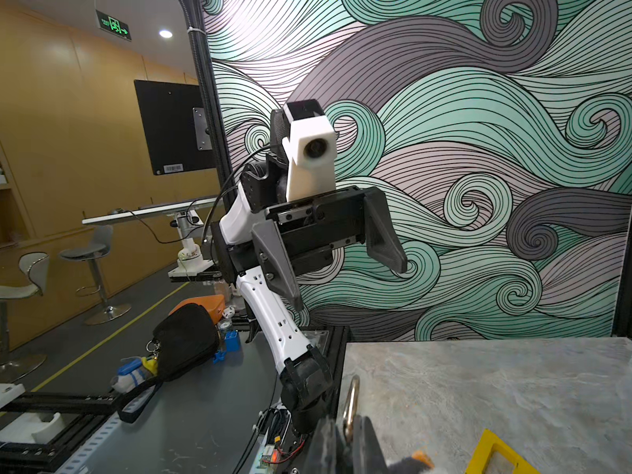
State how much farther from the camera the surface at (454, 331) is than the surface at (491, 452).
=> 34.5 centimeters more distance.
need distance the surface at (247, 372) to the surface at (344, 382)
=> Somewhere around 24.1 centimeters.
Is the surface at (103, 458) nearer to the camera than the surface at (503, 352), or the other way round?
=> The surface at (103, 458).
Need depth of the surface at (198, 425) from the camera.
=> I'd estimate 55.9 centimeters.
